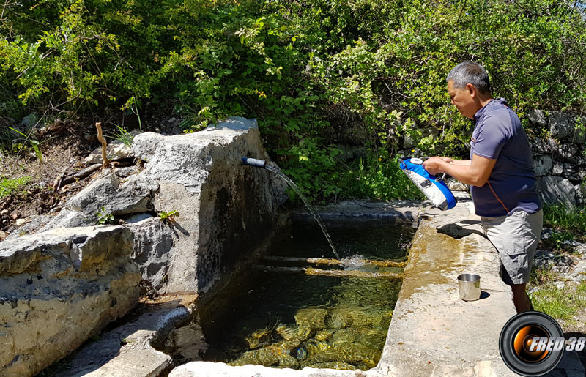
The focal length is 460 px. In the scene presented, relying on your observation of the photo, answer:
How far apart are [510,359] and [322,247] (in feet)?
10.5

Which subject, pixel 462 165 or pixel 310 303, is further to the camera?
pixel 310 303

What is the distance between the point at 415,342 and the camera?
2322mm

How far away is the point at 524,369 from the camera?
2.05 m

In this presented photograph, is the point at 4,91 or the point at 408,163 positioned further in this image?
the point at 4,91

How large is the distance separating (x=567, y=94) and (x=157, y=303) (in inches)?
253

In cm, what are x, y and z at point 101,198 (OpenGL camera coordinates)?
(-167, -8, -398)

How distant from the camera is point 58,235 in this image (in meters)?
2.85

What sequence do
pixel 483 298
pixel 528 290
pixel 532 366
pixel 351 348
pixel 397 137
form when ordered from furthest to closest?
pixel 397 137
pixel 528 290
pixel 351 348
pixel 483 298
pixel 532 366

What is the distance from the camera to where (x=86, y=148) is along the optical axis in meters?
5.41

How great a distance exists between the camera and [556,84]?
6.77 m

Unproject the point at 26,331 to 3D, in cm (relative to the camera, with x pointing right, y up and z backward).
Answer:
(-139, -75, -238)

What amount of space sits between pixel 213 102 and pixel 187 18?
147cm

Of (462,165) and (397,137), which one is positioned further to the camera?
(397,137)

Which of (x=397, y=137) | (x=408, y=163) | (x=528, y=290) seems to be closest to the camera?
(x=408, y=163)

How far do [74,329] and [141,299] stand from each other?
95cm

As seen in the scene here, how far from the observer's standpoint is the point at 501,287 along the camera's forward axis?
2846 mm

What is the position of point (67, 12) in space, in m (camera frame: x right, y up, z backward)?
(-2.48, 1.94, -5.03)

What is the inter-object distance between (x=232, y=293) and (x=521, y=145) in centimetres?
262

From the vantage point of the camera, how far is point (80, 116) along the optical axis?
18.9ft

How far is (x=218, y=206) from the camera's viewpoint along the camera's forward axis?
13.8 ft

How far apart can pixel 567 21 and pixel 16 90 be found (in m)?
7.80

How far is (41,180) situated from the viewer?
194 inches
